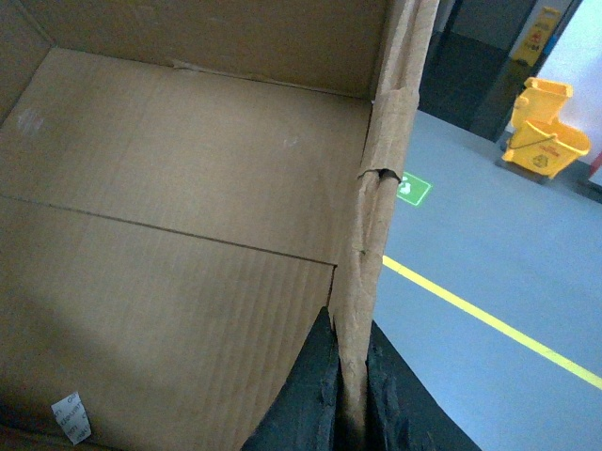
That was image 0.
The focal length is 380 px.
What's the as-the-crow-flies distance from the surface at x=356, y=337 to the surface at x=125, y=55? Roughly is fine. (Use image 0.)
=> 14 inches
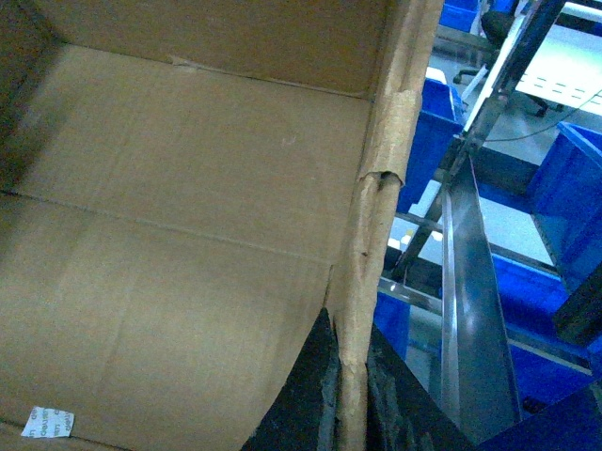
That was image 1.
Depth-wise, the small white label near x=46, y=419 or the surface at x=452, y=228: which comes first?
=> the small white label near x=46, y=419
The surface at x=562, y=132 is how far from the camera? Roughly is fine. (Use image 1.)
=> 30 inches
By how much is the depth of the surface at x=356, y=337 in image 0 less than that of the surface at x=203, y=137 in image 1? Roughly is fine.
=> 9 inches
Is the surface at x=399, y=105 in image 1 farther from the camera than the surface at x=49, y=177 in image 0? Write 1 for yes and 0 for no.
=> 0
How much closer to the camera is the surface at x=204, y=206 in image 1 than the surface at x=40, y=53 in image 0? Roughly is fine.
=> 2 inches
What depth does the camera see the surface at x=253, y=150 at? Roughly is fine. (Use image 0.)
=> 12 inches
